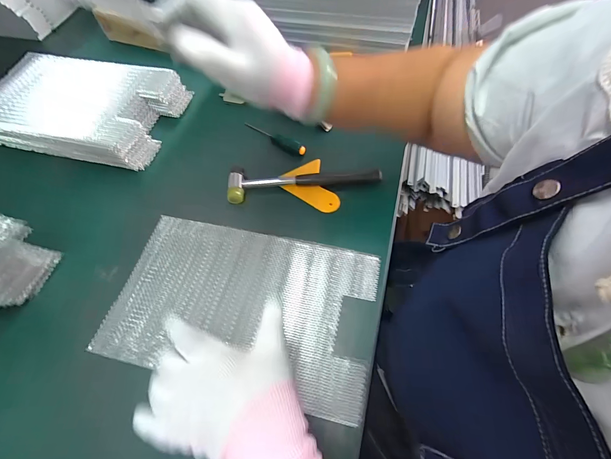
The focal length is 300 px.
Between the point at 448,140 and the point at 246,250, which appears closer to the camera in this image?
the point at 448,140

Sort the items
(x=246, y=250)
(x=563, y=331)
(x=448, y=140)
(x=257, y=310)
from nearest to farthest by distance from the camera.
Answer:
(x=563, y=331), (x=448, y=140), (x=257, y=310), (x=246, y=250)

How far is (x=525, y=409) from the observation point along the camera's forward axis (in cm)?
16.4

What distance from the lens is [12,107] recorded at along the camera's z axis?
0.533 metres

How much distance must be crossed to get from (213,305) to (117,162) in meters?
0.309

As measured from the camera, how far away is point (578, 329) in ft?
0.536

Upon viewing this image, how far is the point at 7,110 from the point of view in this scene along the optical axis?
52.9 cm

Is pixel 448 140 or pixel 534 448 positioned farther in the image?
pixel 448 140

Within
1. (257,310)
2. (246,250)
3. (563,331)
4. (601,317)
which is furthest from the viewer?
(246,250)

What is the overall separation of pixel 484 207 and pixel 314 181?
26.3cm

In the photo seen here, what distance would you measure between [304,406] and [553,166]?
31.5 cm

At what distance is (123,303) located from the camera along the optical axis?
0.391 metres

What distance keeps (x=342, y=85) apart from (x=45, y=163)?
0.548 metres

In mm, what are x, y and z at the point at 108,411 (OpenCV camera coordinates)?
(-284, 262, 425)

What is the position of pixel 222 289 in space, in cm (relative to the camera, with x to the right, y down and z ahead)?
(-10.8, 7.9, 38.8)

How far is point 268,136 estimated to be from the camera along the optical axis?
509 millimetres

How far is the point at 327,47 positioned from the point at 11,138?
2.011 feet

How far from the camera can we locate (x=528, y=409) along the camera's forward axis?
16.3 centimetres

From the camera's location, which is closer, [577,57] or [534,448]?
[534,448]

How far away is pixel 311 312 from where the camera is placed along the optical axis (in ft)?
1.228

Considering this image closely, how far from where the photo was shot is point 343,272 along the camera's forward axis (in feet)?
1.307

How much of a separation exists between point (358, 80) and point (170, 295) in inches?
13.51

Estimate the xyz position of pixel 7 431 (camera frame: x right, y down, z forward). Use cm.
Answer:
(-37.6, 25.4, 37.3)
